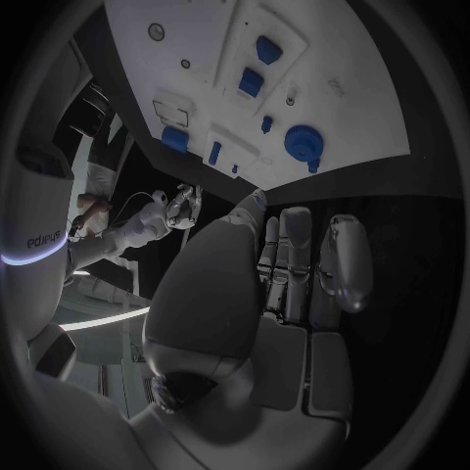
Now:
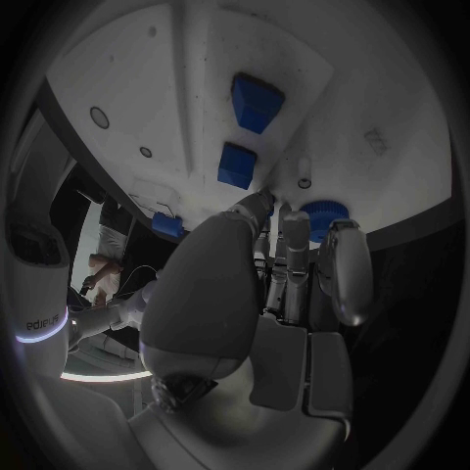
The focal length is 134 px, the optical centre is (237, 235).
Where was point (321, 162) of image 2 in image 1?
[302, 93]
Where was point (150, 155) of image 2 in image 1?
[188, 66]
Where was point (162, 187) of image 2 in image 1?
[183, 98]
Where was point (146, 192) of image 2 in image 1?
[169, 100]
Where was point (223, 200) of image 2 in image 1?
[232, 113]
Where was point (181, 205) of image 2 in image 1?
[194, 118]
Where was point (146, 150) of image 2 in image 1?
[186, 62]
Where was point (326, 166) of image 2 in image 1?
[305, 97]
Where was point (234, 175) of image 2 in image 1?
[249, 85]
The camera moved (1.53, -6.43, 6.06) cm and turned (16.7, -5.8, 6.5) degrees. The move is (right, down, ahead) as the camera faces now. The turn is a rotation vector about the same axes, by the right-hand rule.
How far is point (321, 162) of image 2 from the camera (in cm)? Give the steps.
Match in image 1: (302, 93)
Lens distortion: too large to triangulate
Depth ≈ 8.1 cm
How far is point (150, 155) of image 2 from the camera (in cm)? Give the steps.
Match in image 1: (188, 66)
Lens distortion: too large to triangulate
Depth ≈ 10.0 cm
